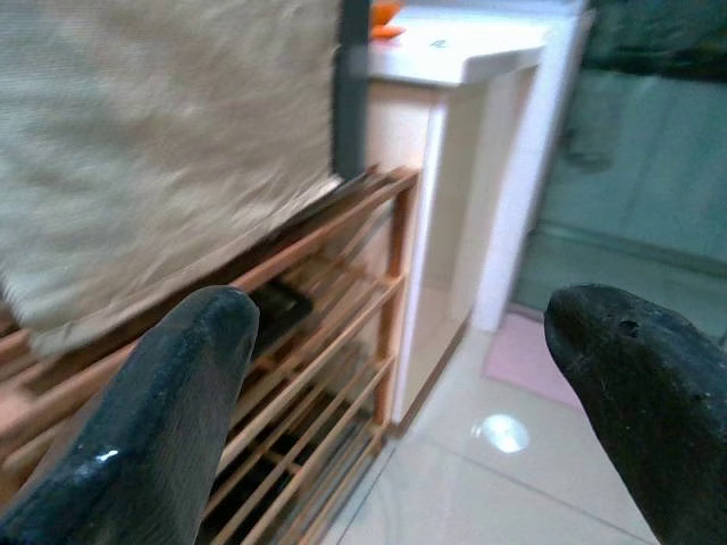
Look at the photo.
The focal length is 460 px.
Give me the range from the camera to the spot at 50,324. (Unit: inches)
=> 10.5
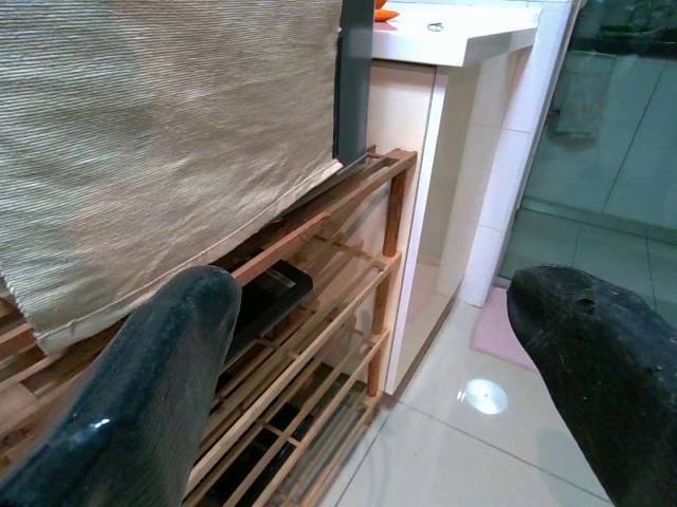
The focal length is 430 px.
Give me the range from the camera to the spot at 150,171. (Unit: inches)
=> 10.1
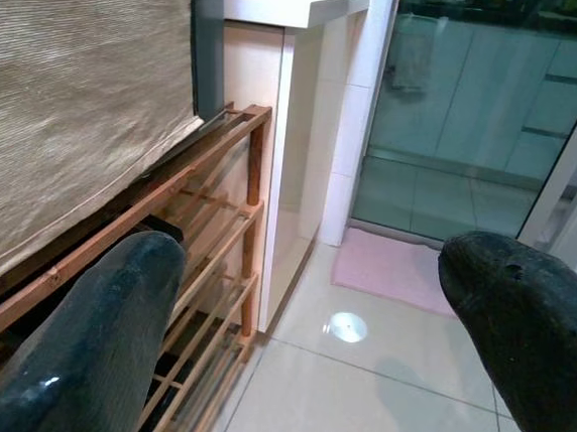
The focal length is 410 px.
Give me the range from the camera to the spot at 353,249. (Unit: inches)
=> 49.7
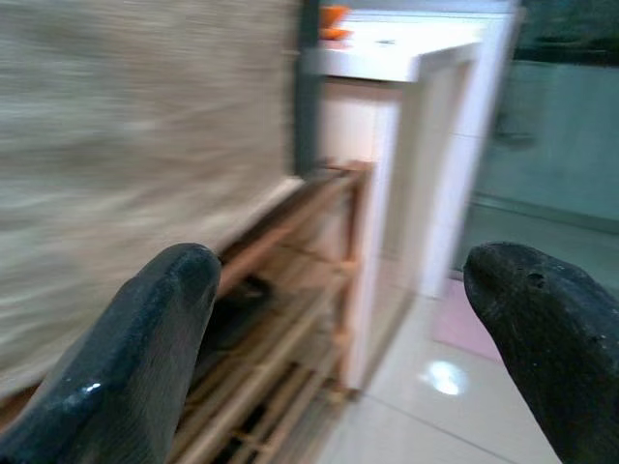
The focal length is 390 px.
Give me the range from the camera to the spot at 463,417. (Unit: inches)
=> 34.0
